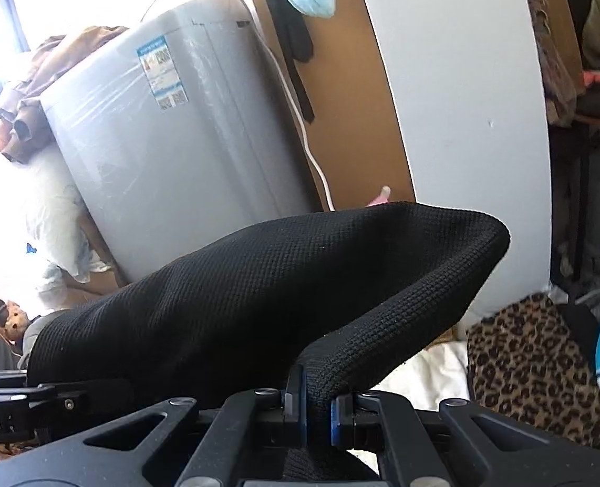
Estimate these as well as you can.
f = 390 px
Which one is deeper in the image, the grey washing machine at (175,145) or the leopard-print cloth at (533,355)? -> The grey washing machine, it's more distant.
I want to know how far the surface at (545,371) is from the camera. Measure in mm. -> It's about 491 millimeters away.
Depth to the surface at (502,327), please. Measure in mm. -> Roughly 610 millimeters.
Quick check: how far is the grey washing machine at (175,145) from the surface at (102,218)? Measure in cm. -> I'd say 31.5 centimeters.
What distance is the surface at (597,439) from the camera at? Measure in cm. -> Maybe 38.2 centimeters.
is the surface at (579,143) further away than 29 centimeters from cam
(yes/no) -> yes
